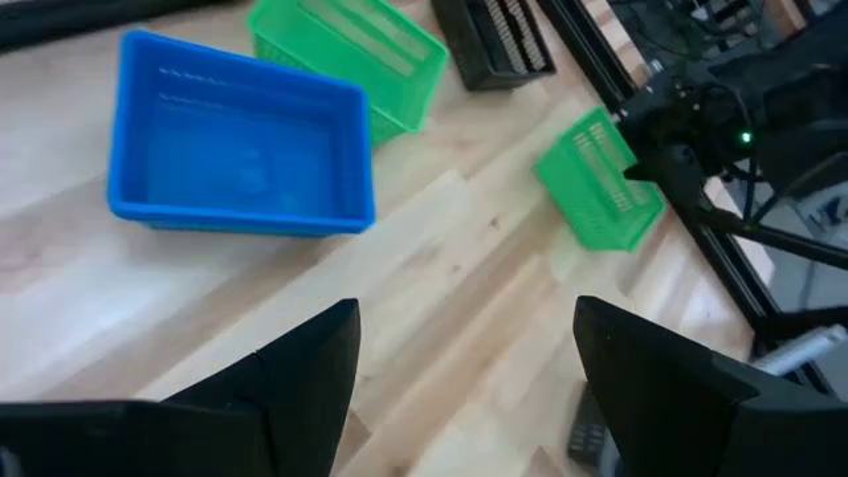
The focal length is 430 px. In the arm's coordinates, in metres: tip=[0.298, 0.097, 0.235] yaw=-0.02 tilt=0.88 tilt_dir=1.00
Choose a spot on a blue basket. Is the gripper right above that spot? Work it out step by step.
Blue basket: at (239, 138)
Spot straight below the gripper: (260, 374)
Error right in the image ≈ -0.042 m
Error up in the image ≈ 0.171 m
Image right, in the arm's axes = (cos(yaw), sin(yaw)) = (cos(-0.02), sin(-0.02)) = (1.000, -0.020)
Image up, in the arm's axes = (-sin(yaw), cos(yaw)) = (0.020, 1.000)
Move = error right × image right + error up × image up = -0.042 × (1.000, -0.020) + 0.171 × (0.020, 1.000) = (-0.039, 0.172) m
Target = tip + move = (0.298, 0.097) + (-0.039, 0.172) = (0.259, 0.269) m
Distance to move = √((-0.039)² + 0.172²) = 0.176 m
Lined up (within 0.02 m)? 0.176 ≥ 0.02, so no
